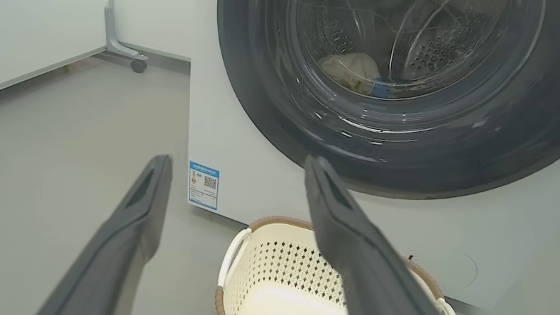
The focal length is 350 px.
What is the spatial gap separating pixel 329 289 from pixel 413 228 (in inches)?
6.89

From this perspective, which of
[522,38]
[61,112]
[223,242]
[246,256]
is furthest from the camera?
[61,112]

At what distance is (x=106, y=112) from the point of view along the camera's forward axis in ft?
3.55

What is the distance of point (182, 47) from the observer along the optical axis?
1.32 metres

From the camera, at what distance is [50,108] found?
105.6 cm

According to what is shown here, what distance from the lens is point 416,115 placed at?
0.53 meters

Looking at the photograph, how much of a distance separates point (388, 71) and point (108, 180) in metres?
0.68

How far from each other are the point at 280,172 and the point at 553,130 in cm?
38.0

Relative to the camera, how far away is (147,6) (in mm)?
1271

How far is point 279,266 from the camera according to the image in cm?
64.2

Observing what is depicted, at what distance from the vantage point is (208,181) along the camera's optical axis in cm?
70.9

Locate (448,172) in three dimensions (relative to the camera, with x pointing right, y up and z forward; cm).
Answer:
(22.1, -1.9, 49.4)

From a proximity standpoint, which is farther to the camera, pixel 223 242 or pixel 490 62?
pixel 223 242

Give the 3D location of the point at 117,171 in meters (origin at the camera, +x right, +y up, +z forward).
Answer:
(-0.417, -0.039, 0.857)

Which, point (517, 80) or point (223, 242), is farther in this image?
point (223, 242)

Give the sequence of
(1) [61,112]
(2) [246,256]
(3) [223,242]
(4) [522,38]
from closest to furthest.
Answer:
(4) [522,38] → (2) [246,256] → (3) [223,242] → (1) [61,112]

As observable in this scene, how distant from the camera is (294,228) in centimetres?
60.5

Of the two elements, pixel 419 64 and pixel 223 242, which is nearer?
pixel 419 64

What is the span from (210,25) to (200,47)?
1.71 inches

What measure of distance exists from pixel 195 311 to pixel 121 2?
1247mm

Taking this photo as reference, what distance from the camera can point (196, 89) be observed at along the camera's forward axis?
59.2cm

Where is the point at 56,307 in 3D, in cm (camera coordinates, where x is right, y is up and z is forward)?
(-4.0, -2.7, 6.1)

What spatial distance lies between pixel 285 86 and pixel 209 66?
140 millimetres
